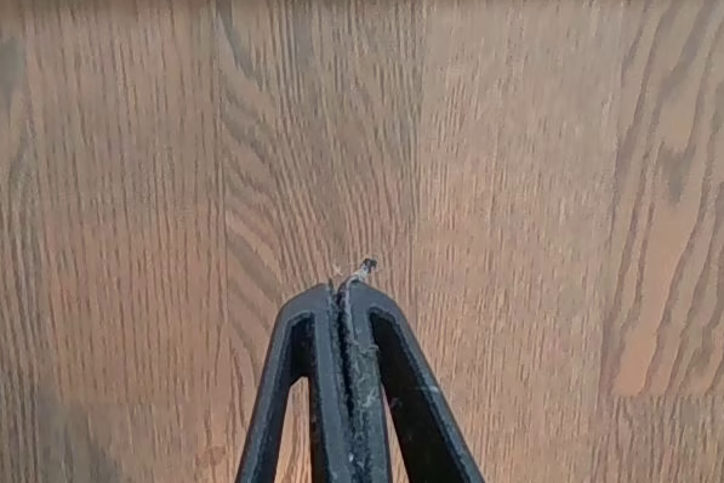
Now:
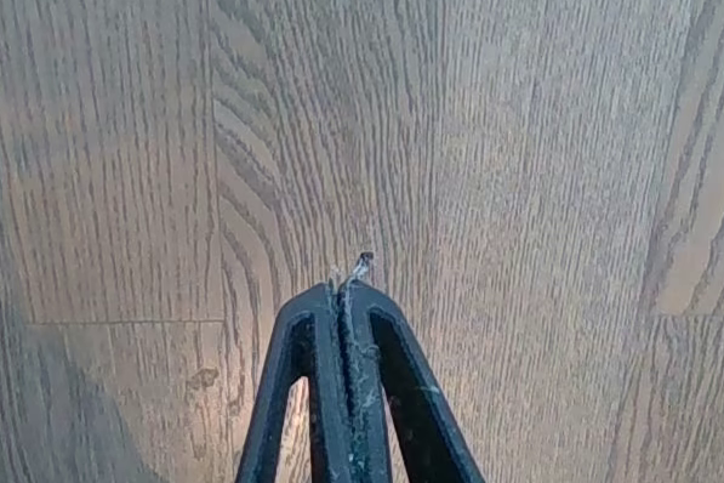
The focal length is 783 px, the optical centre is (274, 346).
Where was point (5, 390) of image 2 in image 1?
[31, 467]
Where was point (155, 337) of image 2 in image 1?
[170, 417]
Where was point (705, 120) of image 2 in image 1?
[638, 226]
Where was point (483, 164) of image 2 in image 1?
[454, 263]
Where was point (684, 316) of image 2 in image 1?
[640, 396]
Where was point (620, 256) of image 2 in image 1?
[578, 342]
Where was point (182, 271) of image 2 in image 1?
[195, 356]
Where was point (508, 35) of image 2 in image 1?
[469, 157]
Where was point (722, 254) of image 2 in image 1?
[666, 340]
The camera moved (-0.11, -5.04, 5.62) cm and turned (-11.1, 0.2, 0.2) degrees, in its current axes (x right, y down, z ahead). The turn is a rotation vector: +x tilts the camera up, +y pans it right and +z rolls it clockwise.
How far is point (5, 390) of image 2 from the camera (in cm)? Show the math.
Match in image 1: (31, 467)
Lens distortion: small
Corrected for the turn = (31, 467) rotated by (11.1, -0.2, -0.2) degrees = (31, 315)
Disparity in y = 315 - 390 = -75 px
Pixels from centre = 315 - 346 = -31 px
Depth = (focal length × move down - pixels from centre × move ahead) / disparity = (783 × (-5.04) - (-31) × 5.62) / (-75) = (-3946.32 - (-174.22)) / (-75) = -3772.1 / (-75) = 50.3 cm
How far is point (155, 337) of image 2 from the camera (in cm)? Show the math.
Match in image 1: (170, 417)
Lens distortion: small
Corrected for the turn = (170, 417) rotated by (11.1, -0.2, -0.2) degrees = (167, 265)
Disparity in y = 265 - 337 = -72 px
Pixels from centre = 265 - 346 = -81 px
Depth = (focal length × move down - pixels from centre × move ahead) / disparity = (783 × (-5.04) - (-81) × 5.62) / (-72) = (-3946.32 - (-455.22)) / (-72) = -3491.1 / (-72) = 48.5 cm
